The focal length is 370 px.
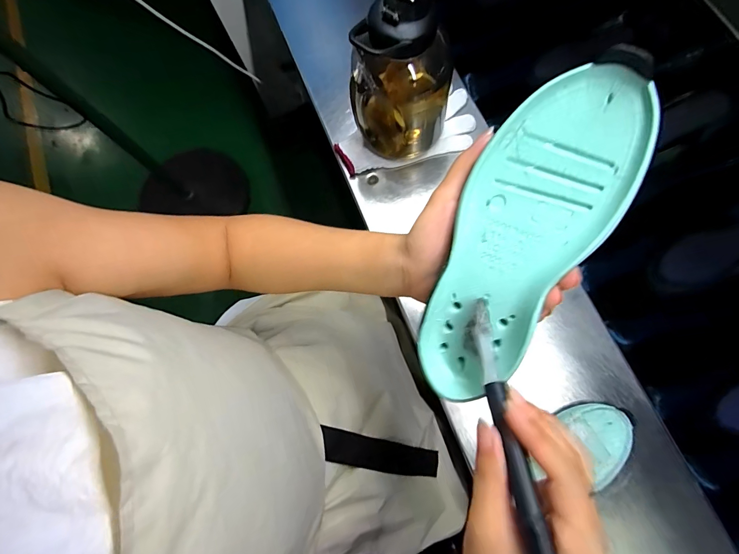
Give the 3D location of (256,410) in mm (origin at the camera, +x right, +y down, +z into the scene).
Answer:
(-80, 94, 261)

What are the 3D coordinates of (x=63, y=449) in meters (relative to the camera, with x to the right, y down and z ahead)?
(-0.119, 0.067, 0.144)

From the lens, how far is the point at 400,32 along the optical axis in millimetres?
399

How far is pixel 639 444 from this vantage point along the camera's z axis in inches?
17.84

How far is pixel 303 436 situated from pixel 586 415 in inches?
13.62

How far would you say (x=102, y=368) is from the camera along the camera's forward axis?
0.160 m

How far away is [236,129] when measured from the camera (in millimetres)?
1426

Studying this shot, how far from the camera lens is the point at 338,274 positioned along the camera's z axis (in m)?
0.307

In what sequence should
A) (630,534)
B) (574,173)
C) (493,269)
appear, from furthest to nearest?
(630,534), (493,269), (574,173)

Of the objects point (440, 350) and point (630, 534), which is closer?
point (440, 350)

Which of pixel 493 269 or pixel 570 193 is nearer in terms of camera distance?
pixel 570 193

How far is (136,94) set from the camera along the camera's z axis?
139.2 cm

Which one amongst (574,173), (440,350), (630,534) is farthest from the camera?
(630,534)

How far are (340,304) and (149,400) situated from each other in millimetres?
394

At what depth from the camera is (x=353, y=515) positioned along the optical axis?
0.370 metres

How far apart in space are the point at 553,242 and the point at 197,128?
5.055 ft

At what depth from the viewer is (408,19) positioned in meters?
0.394

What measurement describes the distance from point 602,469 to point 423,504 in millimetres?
213

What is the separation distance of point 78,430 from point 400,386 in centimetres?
40.4

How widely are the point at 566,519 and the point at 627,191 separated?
0.573 feet

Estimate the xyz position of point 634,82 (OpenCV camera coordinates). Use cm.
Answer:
(13.8, -10.1, 19.3)

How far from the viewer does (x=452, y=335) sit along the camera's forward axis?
0.269 metres
